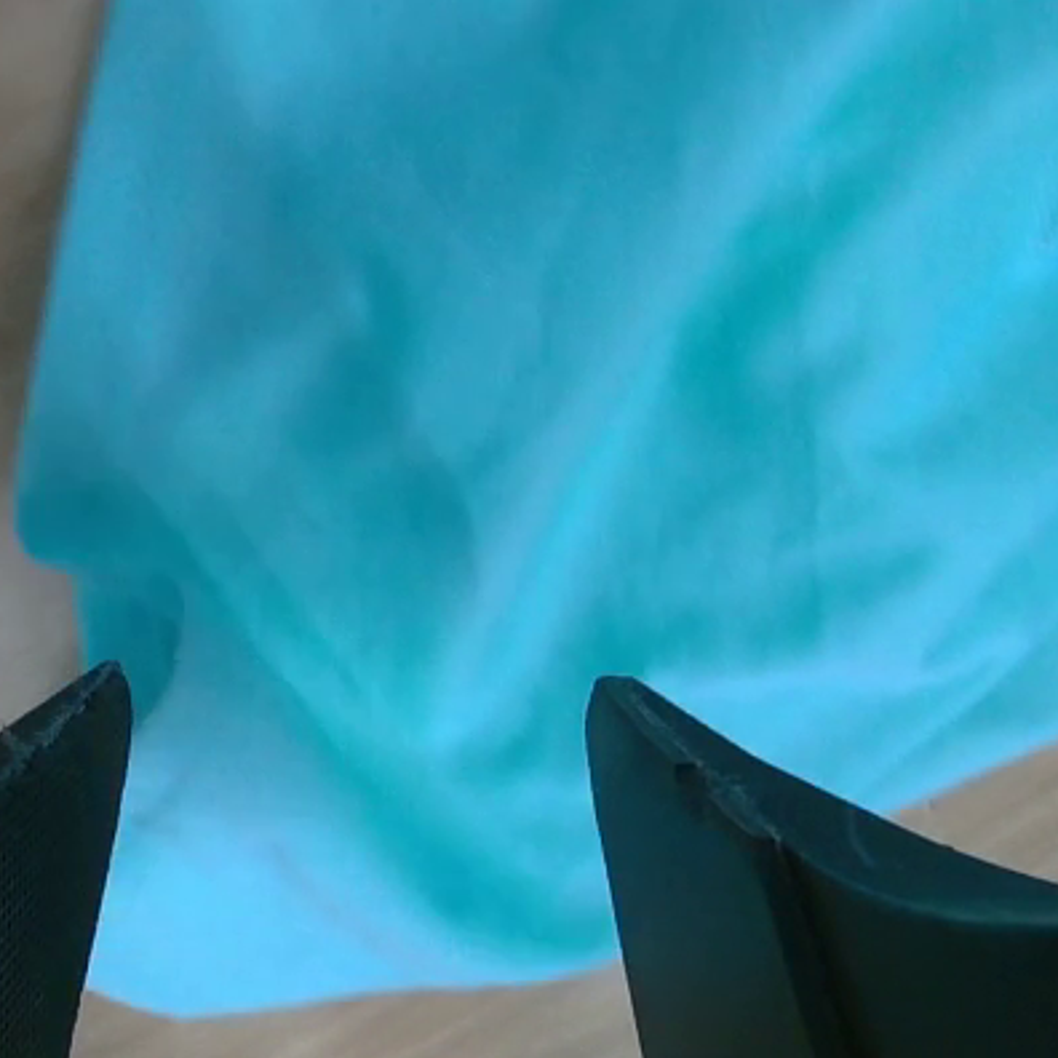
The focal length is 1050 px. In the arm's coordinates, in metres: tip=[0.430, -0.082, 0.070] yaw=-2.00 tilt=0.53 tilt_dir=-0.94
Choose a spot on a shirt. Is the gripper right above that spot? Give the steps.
Shirt: pixel (655, 367)
Spot straight below the gripper: (303, 569)
Offset right in the image ≈ 0.064 m
Offset up in the image ≈ 0.033 m
Image right, in the arm's axes = (cos(yaw), sin(yaw)) = (cos(-2.00), sin(-2.00)) = (-0.416, -0.909)
Image up, in the arm's axes = (-sin(yaw), cos(yaw)) = (0.909, -0.416)
Move = offset right * image right + offset up * image up = 0.064 * (-0.416, -0.909) + 0.033 * (0.909, -0.416) = (0.003, -0.072) m
Target = tip + move = (0.430, -0.082) + (0.003, -0.072) = (0.433, -0.154) m
Distance to move = sqrt(0.003^2 + (-0.072)^2) = 0.072 m
Lined up (within 0.02 m)? 0.072 >= 0.02, so no
